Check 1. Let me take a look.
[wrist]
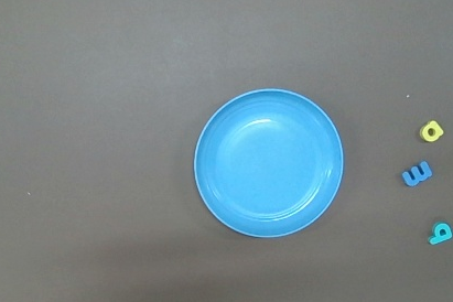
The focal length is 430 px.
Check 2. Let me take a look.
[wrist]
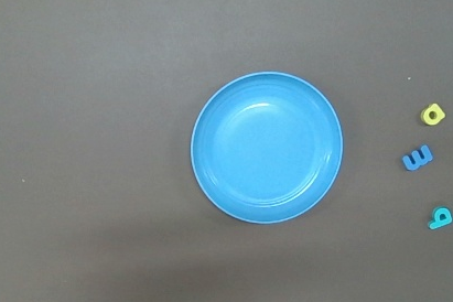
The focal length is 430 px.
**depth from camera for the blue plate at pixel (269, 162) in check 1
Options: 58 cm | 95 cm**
58 cm

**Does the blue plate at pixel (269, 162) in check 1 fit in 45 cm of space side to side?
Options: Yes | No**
Yes

